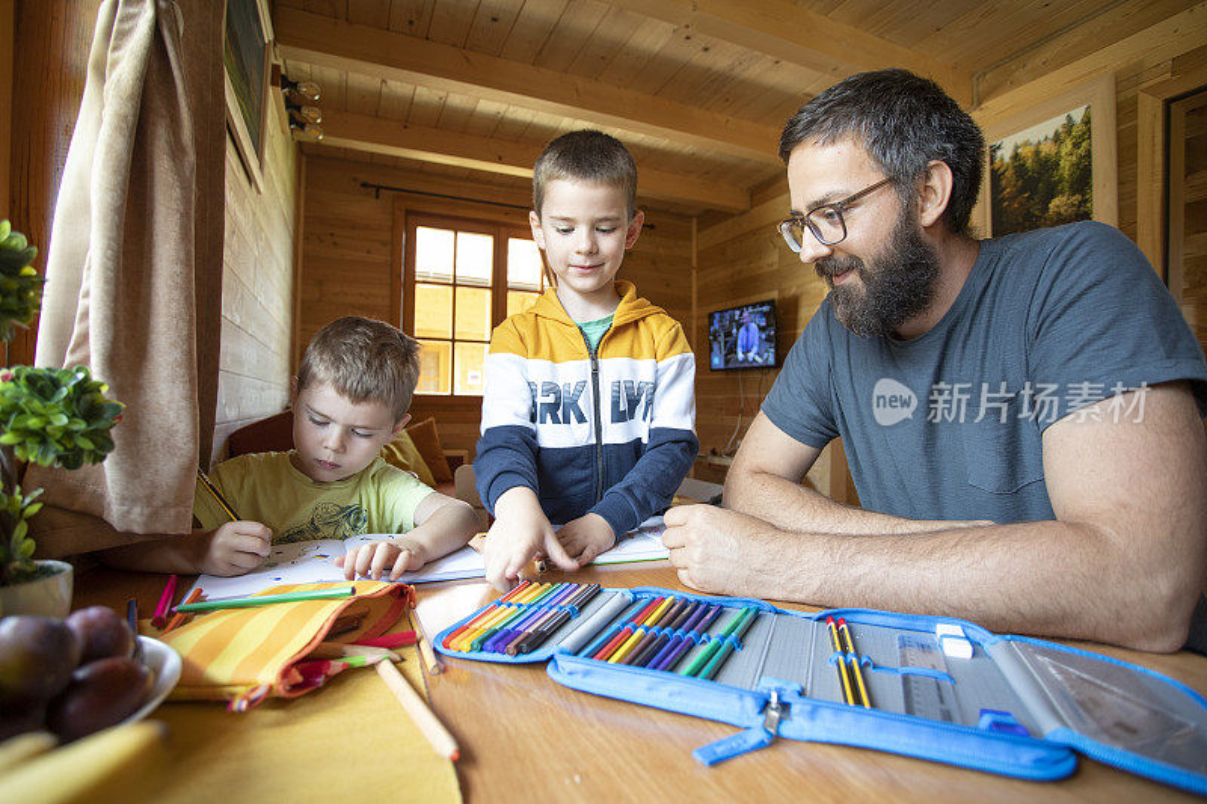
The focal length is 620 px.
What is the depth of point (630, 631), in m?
0.525
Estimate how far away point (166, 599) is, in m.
0.644
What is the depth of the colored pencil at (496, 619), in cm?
59.2
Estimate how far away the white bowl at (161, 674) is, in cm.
40.3
